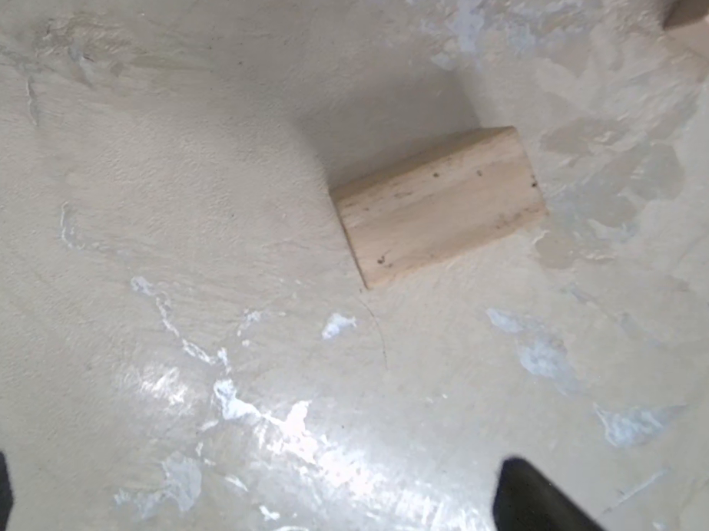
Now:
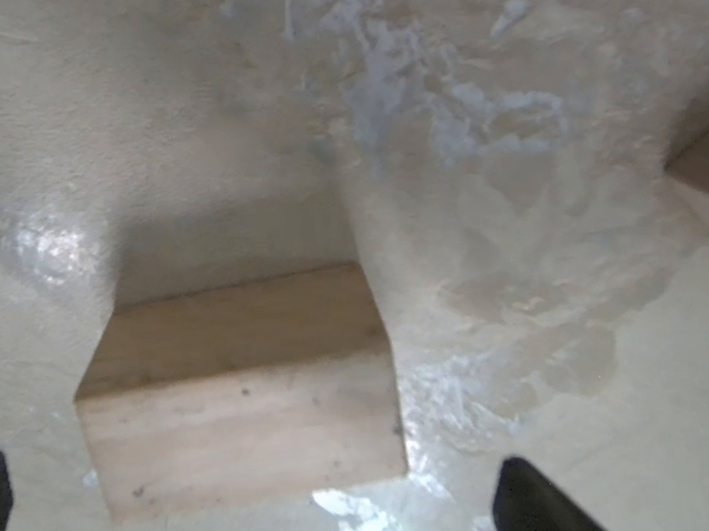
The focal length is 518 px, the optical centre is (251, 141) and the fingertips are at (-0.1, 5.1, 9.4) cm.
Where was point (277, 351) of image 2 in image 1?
[448, 149]
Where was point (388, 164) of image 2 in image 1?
[486, 62]
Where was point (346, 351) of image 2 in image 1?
[490, 137]
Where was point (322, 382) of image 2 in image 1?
[480, 160]
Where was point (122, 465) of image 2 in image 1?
[369, 242]
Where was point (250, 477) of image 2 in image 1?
[450, 235]
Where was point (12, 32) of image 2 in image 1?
[255, 31]
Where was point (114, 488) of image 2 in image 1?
[365, 260]
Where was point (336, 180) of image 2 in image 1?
[456, 79]
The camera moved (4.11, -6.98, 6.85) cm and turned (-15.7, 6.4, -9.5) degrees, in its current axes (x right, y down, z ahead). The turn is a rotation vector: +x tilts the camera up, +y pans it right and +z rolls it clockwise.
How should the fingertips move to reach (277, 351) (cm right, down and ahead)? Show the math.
Match in image 1: (448, 149)
Lens distortion: small
With the camera's turn undone = (448, 149) rotated by (15.7, -6.4, 9.5) degrees = (396, 35)
Parallax in y = 35 - 351 = -316 px
Pixels from centre = 35 - 141 = -106 px
Depth = (focal length * move down - pixels from centre * move ahead) / parallax = (518 * (-6.98) - (-106) * 6.85) / (-316) = (-3615.64 - (-726.1)) / (-316) = -2889.54 / (-316) = 9.1 cm
Right of the camera: about 0.5 cm
Down from the camera: about 3.5 cm
From the fingertips = (right, down, depth) - fingertips = (0.5, 3.5, 9.1) - (-0.1, 5.1, 9.4) = (0.6, -1.6, -0.3) cm
Between the fingers? maybe
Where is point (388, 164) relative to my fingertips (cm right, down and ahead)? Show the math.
Match in image 1: (486, 62)
Lens distortion: small
With the camera's turn undone = (486, 62) rotated by (15.7, -6.4, 9.5) degrees = (455, -48)
Parallax in y = -48 - 164 = -212 px
Pixels from centre = -48 - 141 = -189 px
Depth = (focal length * move down - pixels from centre * move ahead) / parallax = (518 * (-6.98) - (-189) * 6.85) / (-212) = (-3615.64 - (-1294.65)) / (-212) = -2320.99 / (-212) = 10.9 cm
Right of the camera = (x - centre x) * depth / focal length = (388 - 251) * 10.9 / 518 = 2.9 cm
Down from the camera = (y - centre y) * depth / focal length = (164 - 141) * 10.9 / 518 = 0.5 cm
From the fingertips = (right, down, depth) - fingertips = (2.9, 0.5, 10.9) - (-0.1, 5.1, 9.4) = (3.0, -4.6, 1.5) cm
Between the fingers? no
